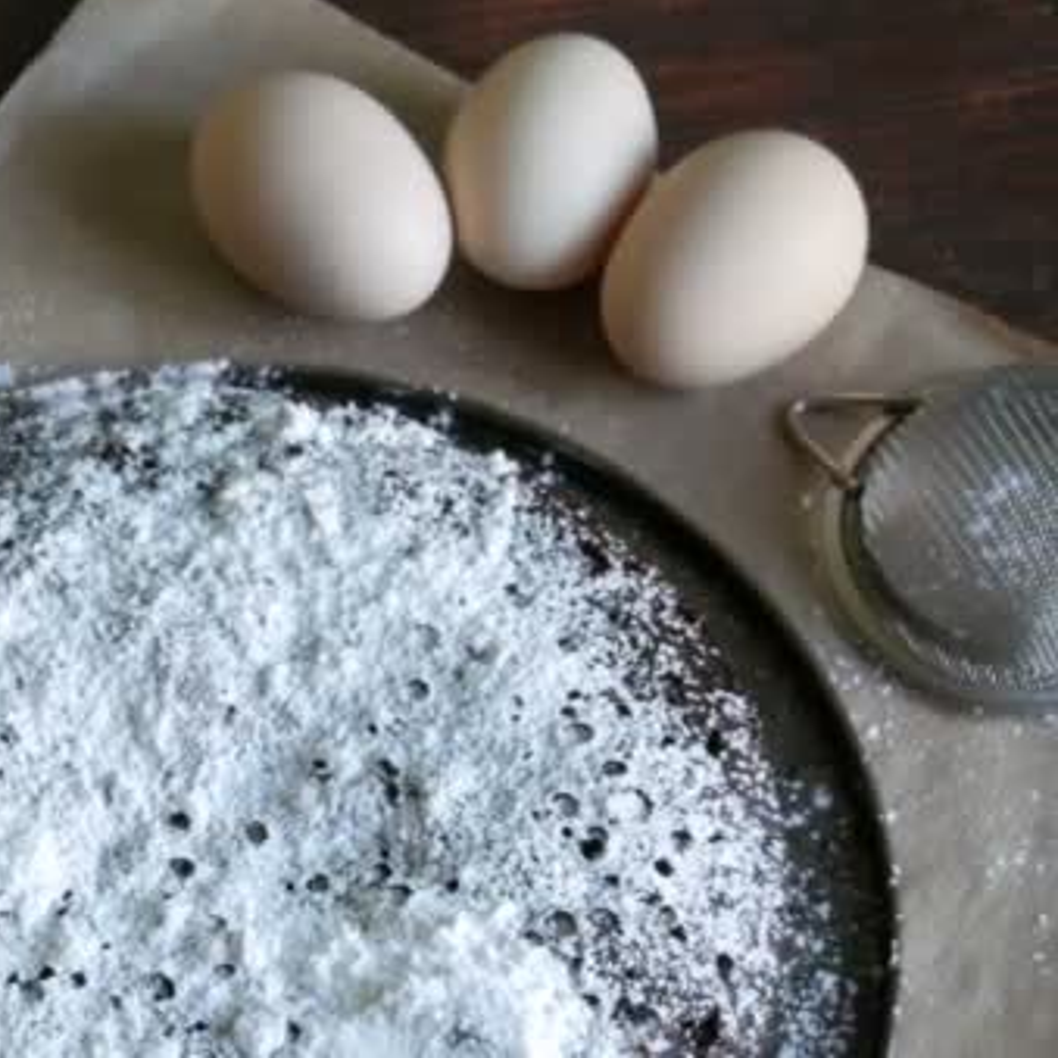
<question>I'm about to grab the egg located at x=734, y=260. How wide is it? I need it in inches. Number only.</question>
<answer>1.6</answer>
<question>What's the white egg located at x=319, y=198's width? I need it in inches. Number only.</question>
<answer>1.7</answer>
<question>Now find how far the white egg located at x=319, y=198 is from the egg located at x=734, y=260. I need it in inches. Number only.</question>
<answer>3.1</answer>
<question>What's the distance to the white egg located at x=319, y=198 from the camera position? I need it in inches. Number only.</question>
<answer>26.6</answer>
